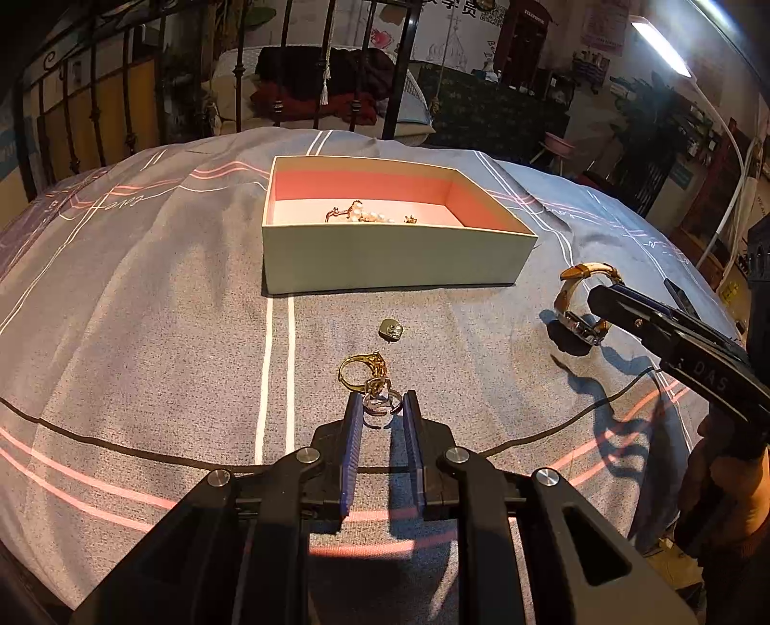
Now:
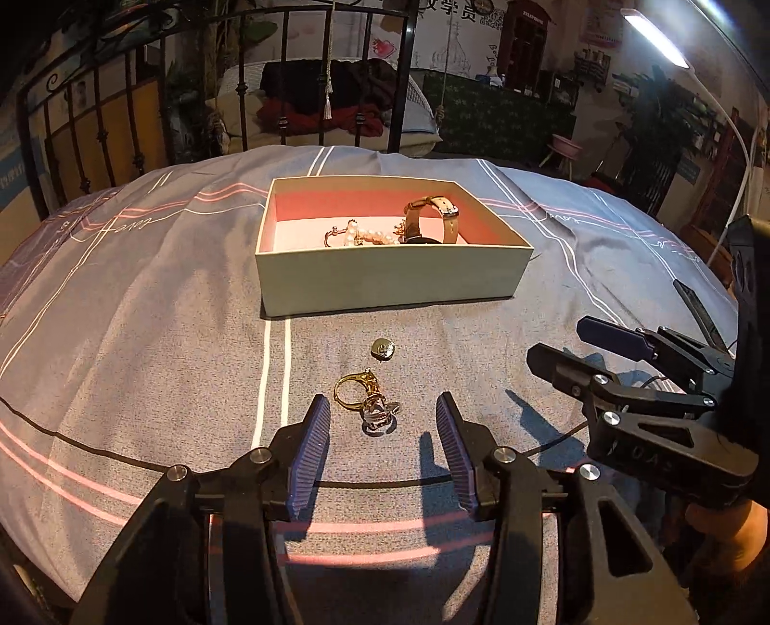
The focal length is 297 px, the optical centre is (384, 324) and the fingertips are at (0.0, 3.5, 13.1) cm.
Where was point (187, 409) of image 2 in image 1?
[184, 391]
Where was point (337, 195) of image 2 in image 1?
[338, 176]
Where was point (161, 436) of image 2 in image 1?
[156, 420]
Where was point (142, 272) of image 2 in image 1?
[134, 248]
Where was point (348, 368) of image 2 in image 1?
[356, 348]
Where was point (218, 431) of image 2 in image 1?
[218, 415]
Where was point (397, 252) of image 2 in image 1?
[407, 230]
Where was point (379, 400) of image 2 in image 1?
[385, 382]
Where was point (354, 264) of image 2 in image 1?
[363, 241]
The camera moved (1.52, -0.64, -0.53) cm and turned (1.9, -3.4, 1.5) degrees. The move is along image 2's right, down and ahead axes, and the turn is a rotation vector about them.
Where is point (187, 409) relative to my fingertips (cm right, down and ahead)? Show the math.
Match in image 1: (184, 391)
Lens distortion: too large to triangulate
Depth ≈ 12.9 cm
Right of the camera ≈ -10.6 cm
Down from the camera ≈ 4.6 cm
Offset = (right, down, depth) - fingertips = (-10.6, 4.6, 12.9) - (0.0, 3.5, 13.1) = (-10.6, 1.1, -0.2) cm
If I closed now, would that point be between the fingertips? no
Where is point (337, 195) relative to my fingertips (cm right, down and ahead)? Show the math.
Match in image 1: (338, 176)
Lens distortion: too large to triangulate
Depth ≈ 28.3 cm
Right of the camera ≈ -4.8 cm
Down from the camera ≈ -13.3 cm
Offset = (right, down, depth) - fingertips = (-4.8, -13.3, 28.3) - (0.0, 3.5, 13.1) = (-4.8, -16.8, 15.2) cm
If I closed now, would that point be between the fingertips? no
